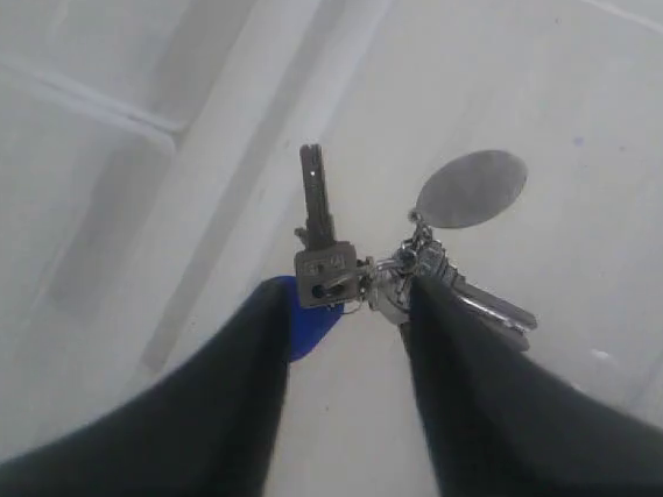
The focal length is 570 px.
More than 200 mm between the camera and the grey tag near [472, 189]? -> yes
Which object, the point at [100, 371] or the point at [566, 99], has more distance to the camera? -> point at [100, 371]
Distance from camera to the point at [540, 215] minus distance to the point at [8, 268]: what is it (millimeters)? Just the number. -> -104
